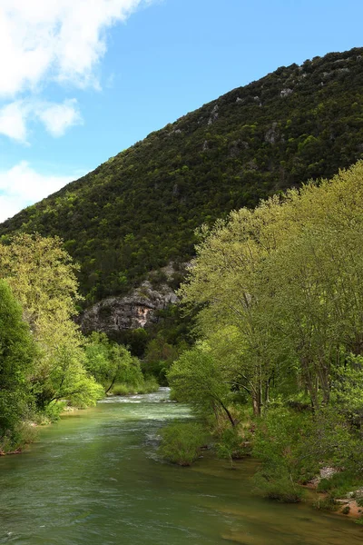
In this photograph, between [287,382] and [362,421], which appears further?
[287,382]

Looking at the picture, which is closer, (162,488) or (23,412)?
(162,488)

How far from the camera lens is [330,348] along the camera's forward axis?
19.2 m

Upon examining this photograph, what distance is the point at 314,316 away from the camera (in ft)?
64.9

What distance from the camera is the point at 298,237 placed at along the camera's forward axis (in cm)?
2317

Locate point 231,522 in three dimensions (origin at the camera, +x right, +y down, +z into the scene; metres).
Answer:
(1.71, 8.48, 15.16)

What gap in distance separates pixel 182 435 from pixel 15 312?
12992mm

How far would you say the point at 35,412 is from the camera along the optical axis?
36.4 metres

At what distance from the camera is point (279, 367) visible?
89.4 ft

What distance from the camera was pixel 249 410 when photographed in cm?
3400

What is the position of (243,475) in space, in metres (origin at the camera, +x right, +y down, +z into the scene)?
(3.09, 10.07, 22.19)

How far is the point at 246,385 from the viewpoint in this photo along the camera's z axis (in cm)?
3194

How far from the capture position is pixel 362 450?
1472cm

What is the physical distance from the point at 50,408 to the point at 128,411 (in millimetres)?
15032

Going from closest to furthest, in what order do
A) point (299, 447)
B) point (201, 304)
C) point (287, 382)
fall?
point (299, 447)
point (287, 382)
point (201, 304)

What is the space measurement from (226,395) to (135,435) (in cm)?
825

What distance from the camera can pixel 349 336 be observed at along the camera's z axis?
19.3 metres

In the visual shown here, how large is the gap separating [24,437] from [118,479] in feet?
34.4

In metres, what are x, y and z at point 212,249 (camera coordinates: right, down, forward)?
(2.24, -1.65, 31.92)

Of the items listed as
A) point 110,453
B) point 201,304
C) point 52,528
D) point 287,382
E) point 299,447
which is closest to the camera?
point 52,528

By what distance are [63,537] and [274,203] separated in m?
26.2

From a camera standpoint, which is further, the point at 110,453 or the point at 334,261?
the point at 110,453

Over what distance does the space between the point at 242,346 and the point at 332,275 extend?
956cm
